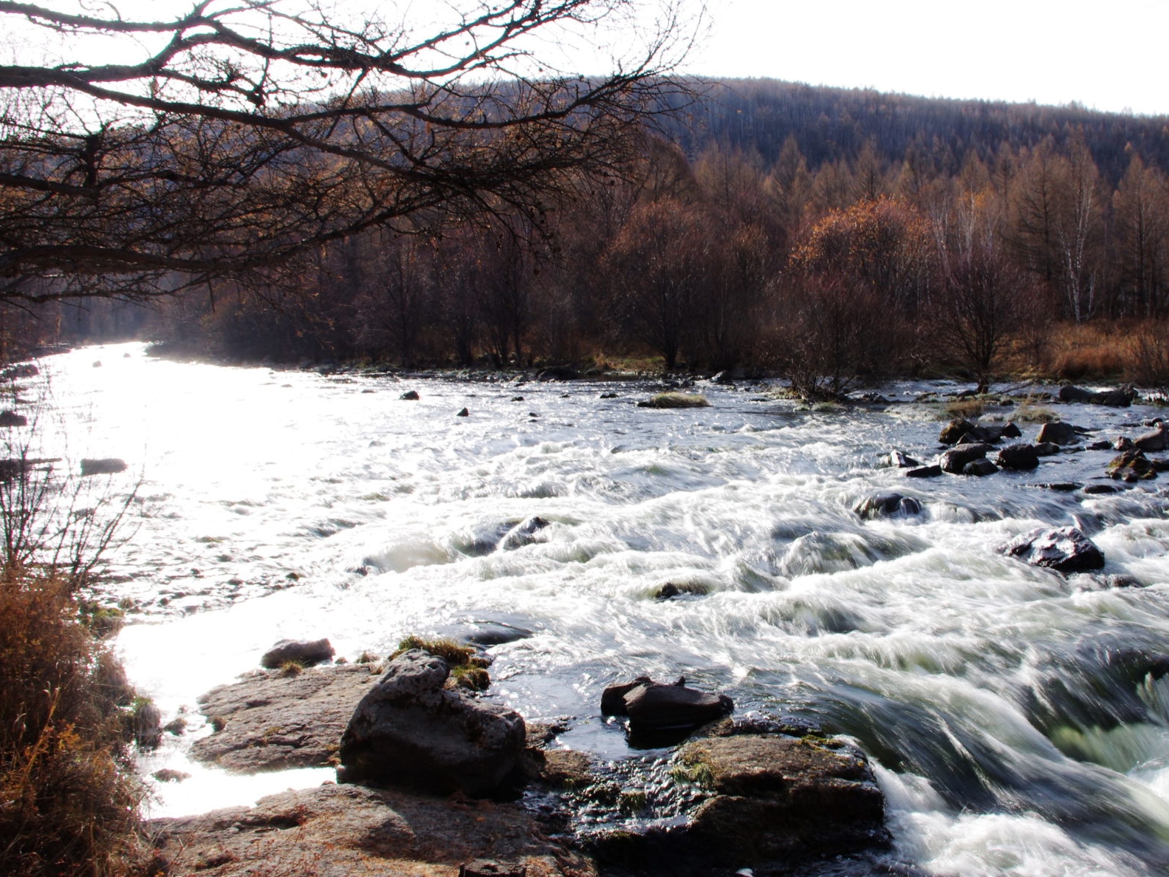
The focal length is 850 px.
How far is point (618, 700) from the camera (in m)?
5.828
